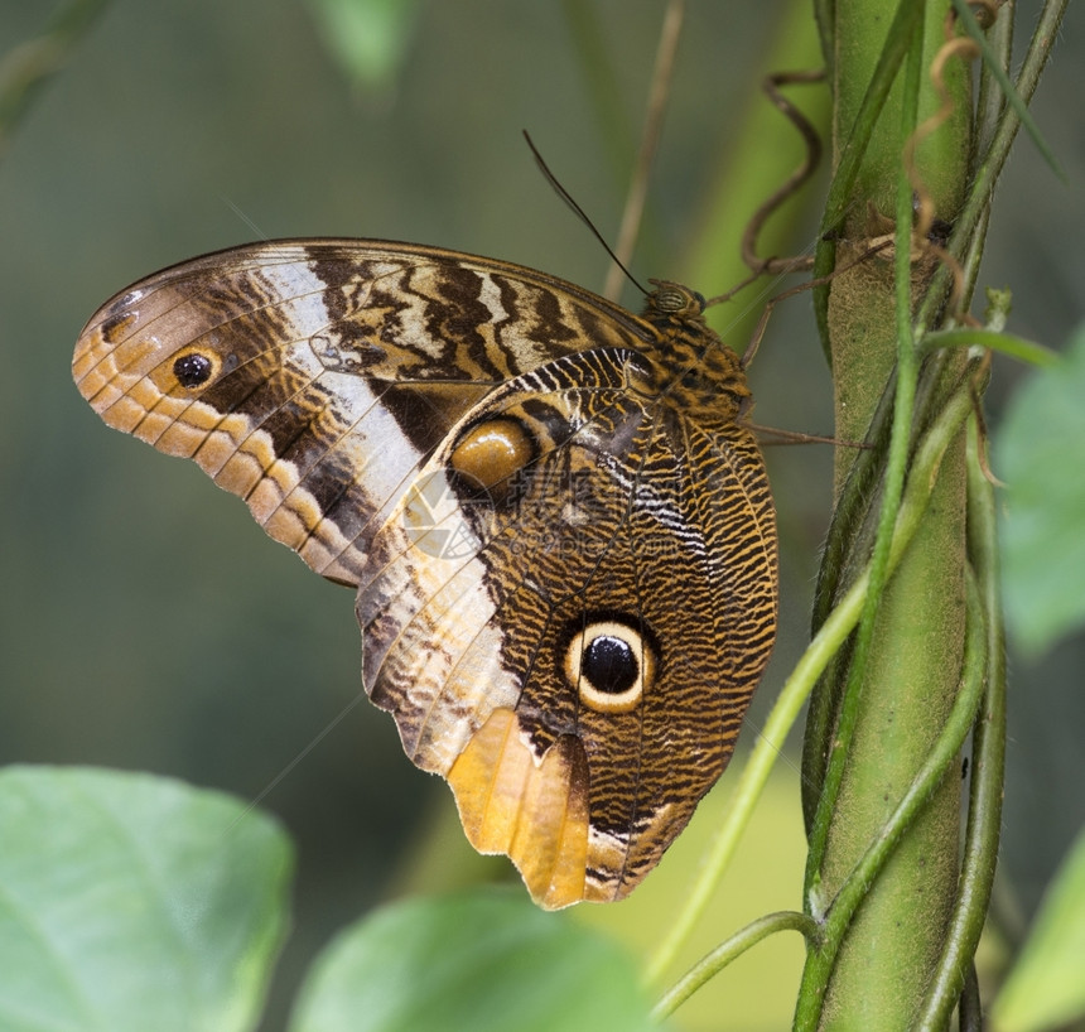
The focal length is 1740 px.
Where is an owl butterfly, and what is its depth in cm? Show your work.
Location: (487, 517)
Edges: (210, 255), (729, 755)
Size in the image = sqrt((729 - 210)**2 + (755 - 255)**2) = 721 px
True size ~ 8.6 cm
Distance from the camera = focal length * true size / size in the image = 1740 * 8.6 / 721 = 20.8 cm
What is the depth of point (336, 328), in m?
0.209
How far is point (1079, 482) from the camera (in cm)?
11.2
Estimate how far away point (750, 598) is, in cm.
19.6
